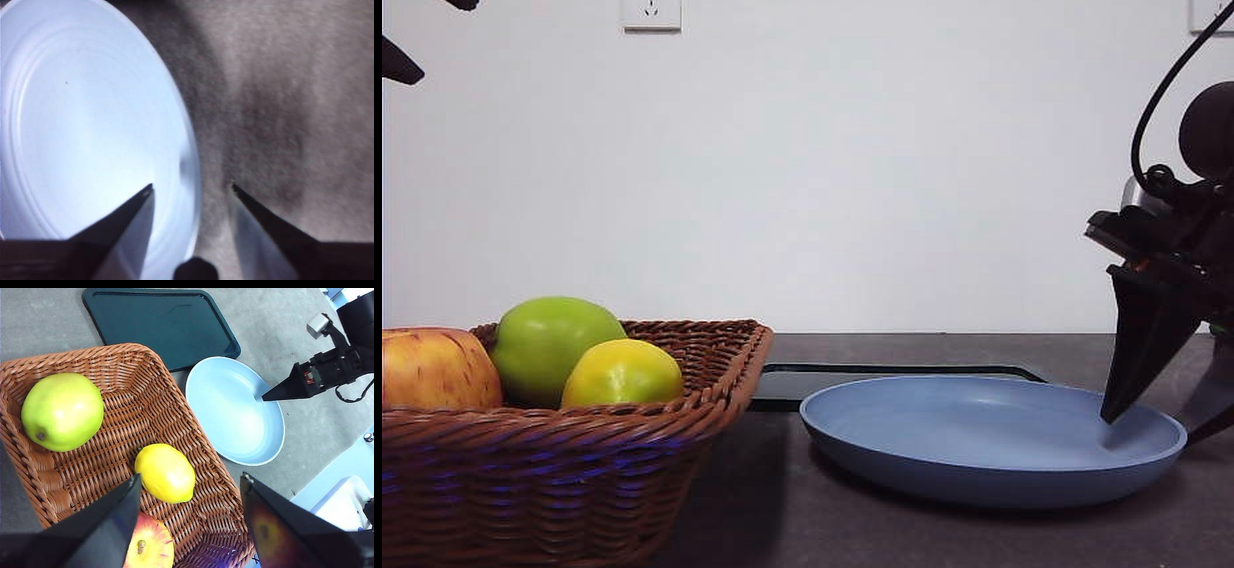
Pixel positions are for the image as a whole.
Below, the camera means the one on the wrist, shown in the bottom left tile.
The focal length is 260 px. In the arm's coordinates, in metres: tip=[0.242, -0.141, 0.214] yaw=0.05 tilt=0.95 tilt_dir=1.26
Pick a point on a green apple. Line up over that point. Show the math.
Green apple: at (63, 411)
Spot straight below the gripper: (109, 535)
Error right in the picture ≈ -0.071 m
Error up in the picture ≈ 0.093 m
Picture right, in the arm's axes = (cos(yaw), sin(yaw)) = (cos(0.05), sin(0.05)) = (0.999, 0.050)
Picture up, in the arm's axes = (-sin(yaw), cos(yaw)) = (-0.050, 0.999)
Move = error right × picture right + error up × picture up = -0.071 × (0.999, 0.050) + 0.093 × (-0.050, 0.999) = (-0.076, 0.089) m
New position = tip + move = (0.242, -0.141) + (-0.076, 0.089) = (0.166, -0.052) m
Length of the move = √((-0.076)² + 0.089²) = 0.117 m
Lined up before moving (within 0.02 m)? 0.117 ≥ 0.02, so no
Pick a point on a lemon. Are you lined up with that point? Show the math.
Lemon: at (165, 472)
Spot straight below the gripper: (109, 535)
Error right in the picture ≈ 0.038 m
Error up in the picture ≈ 0.056 m
Picture right, in the arm's axes = (cos(yaw), sin(yaw)) = (cos(0.05), sin(0.05)) = (0.999, 0.050)
Picture up, in the arm's axes = (-sin(yaw), cos(yaw)) = (-0.050, 0.999)
Move = error right × picture right + error up × picture up = 0.038 × (0.999, 0.050) + 0.056 × (-0.050, 0.999) = (0.035, 0.058) m
New position = tip + move = (0.242, -0.141) + (0.035, 0.058) = (0.277, -0.083) m
Length of the move = √(0.035² + 0.058²) = 0.068 m
Lined up (within 0.02 m)? 0.068 ≥ 0.02, so no
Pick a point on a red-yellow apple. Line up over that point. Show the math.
Red-yellow apple: at (149, 547)
Spot straight below the gripper: (109, 535)
Error right in the picture ≈ 0.023 m
Error up in the picture ≈ -0.018 m
Picture right, in the arm's axes = (cos(yaw), sin(yaw)) = (cos(0.05), sin(0.05)) = (0.999, 0.050)
Picture up, in the arm's axes = (-sin(yaw), cos(yaw)) = (-0.050, 0.999)
Move = error right × picture right + error up × picture up = 0.023 × (0.999, 0.050) + (-0.018) × (-0.050, 0.999) = (0.024, -0.017) m
New position = tip + move = (0.242, -0.141) + (0.024, -0.017) = (0.266, -0.158) m
Length of the move = √(0.024² + (-0.017)²) = 0.029 m
Lined up before moving (within 0.02 m)? 0.029 ≥ 0.02, so no
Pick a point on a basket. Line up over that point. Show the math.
Basket: at (145, 398)
Spot straight below the gripper: (109, 535)
Error right in the picture ≈ 0.019 m
Error up in the picture ≈ 0.174 m
Picture right, in the arm's axes = (cos(yaw), sin(yaw)) = (cos(0.05), sin(0.05)) = (0.999, 0.050)
Picture up, in the arm's axes = (-sin(yaw), cos(yaw)) = (-0.050, 0.999)
Move = error right × picture right + error up × picture up = 0.019 × (0.999, 0.050) + 0.174 × (-0.050, 0.999) = (0.010, 0.175) m
New position = tip + move = (0.242, -0.141) + (0.010, 0.175) = (0.252, 0.034) m
Length of the move = √(0.010² + 0.175²) = 0.175 m
Lined up before moving (within 0.02 m)? 0.175 ≥ 0.02, so no
